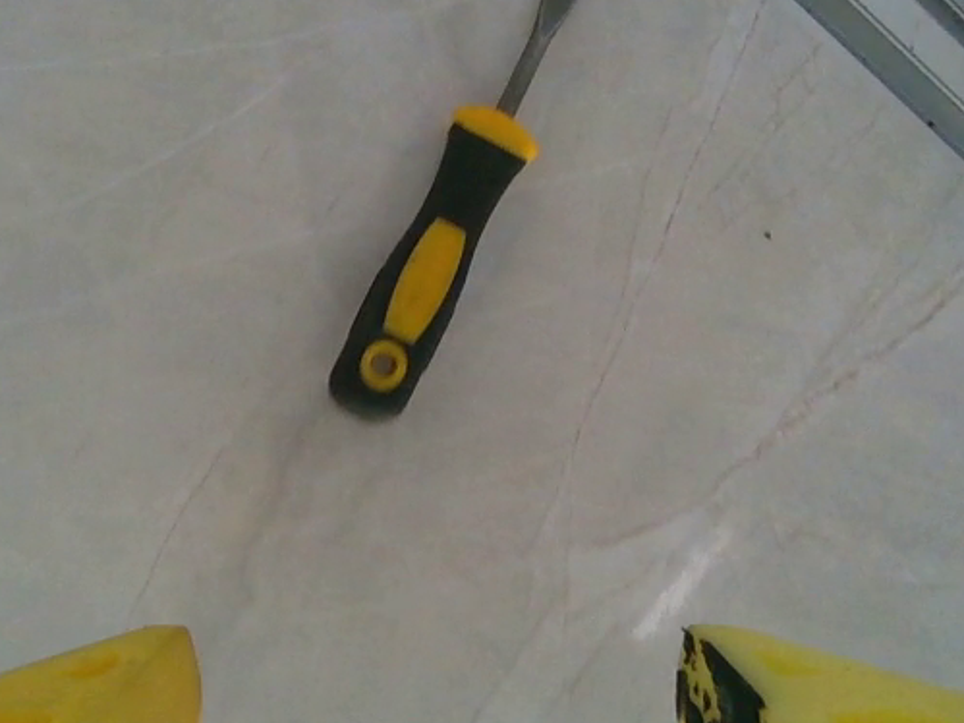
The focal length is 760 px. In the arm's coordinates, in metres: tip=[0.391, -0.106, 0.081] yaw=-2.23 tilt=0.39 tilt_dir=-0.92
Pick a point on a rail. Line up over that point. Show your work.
Rail: at (899, 10)
Spot straight below the gripper: (402, 526)
Offset right in the image ≈ 0.105 m
Offset up in the image ≈ 0.104 m
Image right, in the arm's axes = (cos(yaw), sin(yaw)) = (cos(-2.23), sin(-2.23)) = (-0.612, -0.790)
Image up, in the arm's axes = (-sin(yaw), cos(yaw)) = (0.790, -0.612)
Move = offset right * image right + offset up * image up = 0.105 * (-0.612, -0.790) + 0.104 * (0.790, -0.612) = (0.018, -0.147) m
Goal = tip + move = (0.391, -0.106) + (0.018, -0.147) = (0.409, -0.253) m
Length of the move = sqrt(0.018^2 + (-0.147)^2) = 0.148 m
Lined up to begin with (within 0.02 m)? 0.148 >= 0.02, so no
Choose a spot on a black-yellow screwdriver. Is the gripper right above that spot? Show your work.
Black-yellow screwdriver: at (429, 261)
Spot straight below the gripper: (402, 526)
Offset right in the image ≈ 0.005 m
Offset up in the image ≈ 0.052 m
Image right, in the arm's axes = (cos(yaw), sin(yaw)) = (cos(-2.23), sin(-2.23)) = (-0.612, -0.790)
Image up, in the arm's axes = (-sin(yaw), cos(yaw)) = (0.790, -0.612)
Move = offset right * image right + offset up * image up = 0.005 * (-0.612, -0.790) + 0.052 * (0.790, -0.612) = (0.038, -0.036) m
Goal = tip + move = (0.391, -0.106) + (0.038, -0.036) = (0.429, -0.142) m
Length of the move = sqrt(0.038^2 + (-0.036)^2) = 0.052 m
Lined up (within 0.02 m)? 0.052 >= 0.02, so no
